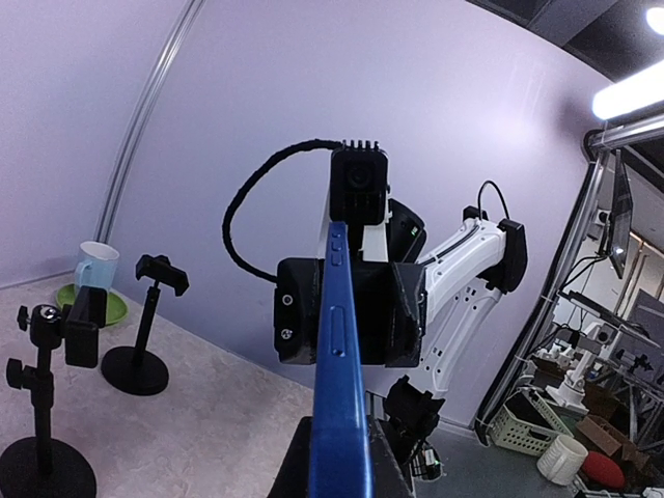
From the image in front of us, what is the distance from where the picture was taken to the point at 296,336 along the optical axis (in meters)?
0.230

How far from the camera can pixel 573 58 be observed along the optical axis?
0.659 meters

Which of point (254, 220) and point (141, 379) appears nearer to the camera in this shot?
point (141, 379)

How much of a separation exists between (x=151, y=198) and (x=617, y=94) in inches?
39.87

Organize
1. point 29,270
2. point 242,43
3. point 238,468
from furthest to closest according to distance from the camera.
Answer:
point 242,43, point 29,270, point 238,468

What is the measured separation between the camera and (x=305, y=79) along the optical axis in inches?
28.46

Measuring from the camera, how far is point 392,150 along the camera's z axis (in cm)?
72.2

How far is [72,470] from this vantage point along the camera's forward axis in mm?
262

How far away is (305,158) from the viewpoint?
2.418 ft

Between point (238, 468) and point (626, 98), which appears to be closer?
point (238, 468)

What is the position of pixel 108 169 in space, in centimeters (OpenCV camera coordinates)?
(-52.7, -18.7, 73.5)

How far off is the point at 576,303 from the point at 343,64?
70.1cm

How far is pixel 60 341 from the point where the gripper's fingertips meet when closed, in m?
0.244

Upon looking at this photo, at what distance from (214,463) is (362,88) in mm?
720

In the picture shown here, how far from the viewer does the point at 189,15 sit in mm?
716

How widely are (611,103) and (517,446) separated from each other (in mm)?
765

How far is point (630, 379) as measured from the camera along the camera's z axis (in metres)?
2.811

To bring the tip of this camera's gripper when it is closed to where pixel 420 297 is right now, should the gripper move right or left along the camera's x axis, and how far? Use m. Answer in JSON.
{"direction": "right", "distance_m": 0.055}

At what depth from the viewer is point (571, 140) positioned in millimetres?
681

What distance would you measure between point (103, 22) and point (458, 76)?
731 mm

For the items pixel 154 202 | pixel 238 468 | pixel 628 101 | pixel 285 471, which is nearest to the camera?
pixel 285 471

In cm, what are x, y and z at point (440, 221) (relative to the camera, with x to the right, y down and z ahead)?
(21.9, -5.7, 72.8)

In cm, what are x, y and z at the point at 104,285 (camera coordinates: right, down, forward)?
(-43.1, 6.8, 59.7)

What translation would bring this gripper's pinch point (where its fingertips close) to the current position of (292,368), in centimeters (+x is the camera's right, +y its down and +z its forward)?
(-9.3, 21.4, 69.0)

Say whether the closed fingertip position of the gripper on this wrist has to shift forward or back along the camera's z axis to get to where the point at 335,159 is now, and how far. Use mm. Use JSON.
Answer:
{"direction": "forward", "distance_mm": 124}

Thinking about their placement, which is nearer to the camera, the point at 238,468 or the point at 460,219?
the point at 238,468

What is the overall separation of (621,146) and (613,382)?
3898 millimetres
